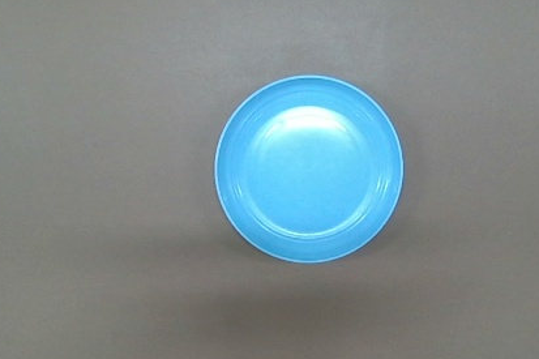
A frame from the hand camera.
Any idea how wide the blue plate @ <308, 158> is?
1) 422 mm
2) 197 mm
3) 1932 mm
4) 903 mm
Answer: 2)
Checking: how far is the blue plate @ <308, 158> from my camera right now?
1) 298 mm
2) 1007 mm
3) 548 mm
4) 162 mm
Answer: 3)
